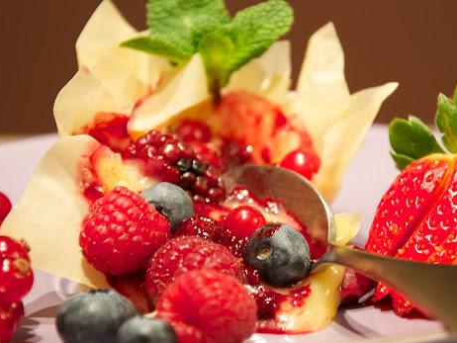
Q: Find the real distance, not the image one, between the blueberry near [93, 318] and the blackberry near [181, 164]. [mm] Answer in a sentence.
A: Taking depth into account, the blueberry near [93, 318] and the blackberry near [181, 164] are 69 mm apart.
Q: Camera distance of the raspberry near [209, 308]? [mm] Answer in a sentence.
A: Along the camera's viewing axis, the raspberry near [209, 308] is 244 mm out.
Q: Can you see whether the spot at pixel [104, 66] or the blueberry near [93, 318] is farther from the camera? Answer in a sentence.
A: Between the spot at pixel [104, 66] and the blueberry near [93, 318], the object deeper in the scene is the spot at pixel [104, 66].
